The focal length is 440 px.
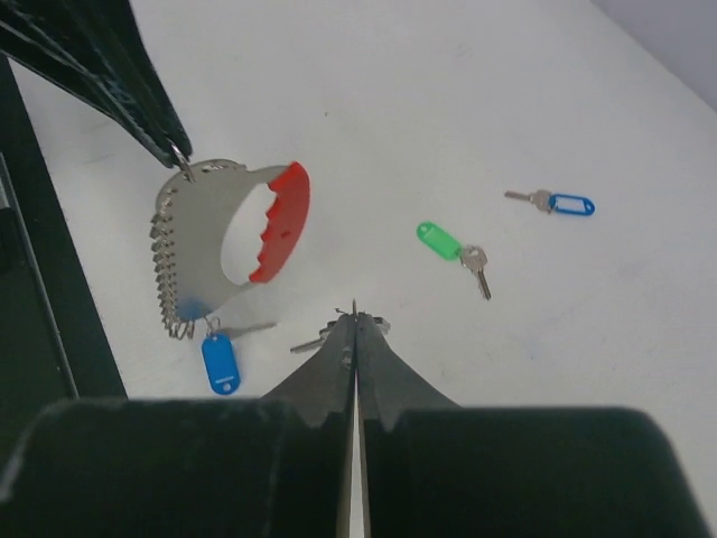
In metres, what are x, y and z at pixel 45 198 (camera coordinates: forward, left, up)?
(0.399, 0.290, 0.070)

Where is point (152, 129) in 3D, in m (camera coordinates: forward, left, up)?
(0.162, 0.077, 0.054)

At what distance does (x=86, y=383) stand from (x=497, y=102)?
1.607ft

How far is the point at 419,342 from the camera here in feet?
1.207

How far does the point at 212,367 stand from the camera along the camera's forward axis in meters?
0.332

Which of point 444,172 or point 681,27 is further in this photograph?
point 681,27

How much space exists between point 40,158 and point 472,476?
0.515 metres

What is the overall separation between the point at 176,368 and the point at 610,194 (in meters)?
0.448

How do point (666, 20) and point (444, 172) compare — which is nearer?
point (444, 172)

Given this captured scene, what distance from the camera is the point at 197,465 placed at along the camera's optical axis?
0.031 metres

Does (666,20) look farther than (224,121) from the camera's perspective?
Yes

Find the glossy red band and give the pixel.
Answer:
(286, 219)

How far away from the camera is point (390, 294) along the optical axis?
384 millimetres

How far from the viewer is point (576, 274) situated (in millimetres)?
409

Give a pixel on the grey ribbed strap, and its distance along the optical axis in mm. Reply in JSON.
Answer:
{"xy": [165, 268], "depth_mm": 221}

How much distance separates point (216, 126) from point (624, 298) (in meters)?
0.433

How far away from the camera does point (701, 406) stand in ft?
1.197

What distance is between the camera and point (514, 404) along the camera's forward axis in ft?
1.155

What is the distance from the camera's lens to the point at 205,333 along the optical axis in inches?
13.96
